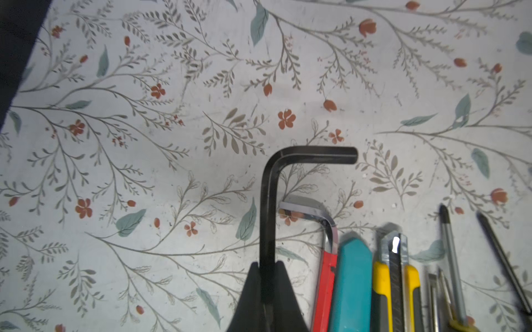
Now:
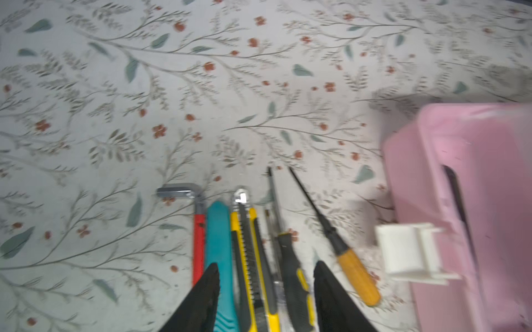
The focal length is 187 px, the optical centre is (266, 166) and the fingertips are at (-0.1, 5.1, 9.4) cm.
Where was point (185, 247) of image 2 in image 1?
[303, 286]
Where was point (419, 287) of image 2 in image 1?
out of view
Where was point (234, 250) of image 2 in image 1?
[376, 323]
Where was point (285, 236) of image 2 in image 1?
out of view
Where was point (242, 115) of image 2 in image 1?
[409, 112]
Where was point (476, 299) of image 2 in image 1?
out of view
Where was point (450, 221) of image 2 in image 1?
out of view
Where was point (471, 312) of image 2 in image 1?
out of view
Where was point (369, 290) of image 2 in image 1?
out of view
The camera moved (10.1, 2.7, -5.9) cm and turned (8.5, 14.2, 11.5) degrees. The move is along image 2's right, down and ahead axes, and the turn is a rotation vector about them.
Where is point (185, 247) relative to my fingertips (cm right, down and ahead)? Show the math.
Match in image 1: (303, 286)
Lens distortion: small
Without the rotation = (303, 286) rotated by (-8.5, -14.2, -11.5) degrees = (286, 318)
Shift in x = 286 - 185 = 101 px
Pixels from centre = 286 - 266 = 20 px
Depth = (focal length * move right - pixels from centre * move ahead) / shift = (187 * 10.1 - 20 * (-5.9)) / 101 = (1888.7 - (-118)) / 101 = 2006.7 / 101 = 19.9 cm
Right of the camera: about -8.6 cm
Down from the camera: about 8.1 cm
Offset = (right, down, depth) - fingertips = (-8.6, 8.1, 19.9) - (-0.1, 5.1, 9.4) = (-8.5, 3.0, 10.5) cm
Would the fingertips close on that exact spot? no
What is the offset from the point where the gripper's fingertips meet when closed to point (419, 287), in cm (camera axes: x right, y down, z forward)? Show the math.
Match in image 1: out of view, so can't triangulate
Depth by eye: about 20.4 cm
Right of the camera: about 16.8 cm
Down from the camera: about 12.4 cm
Offset = (right, down, depth) - fingertips = (16.8, 12.4, 20.4) - (-0.1, 5.1, 9.4) = (16.9, 7.3, 11.0) cm
Would the fingertips close on that exact spot? no
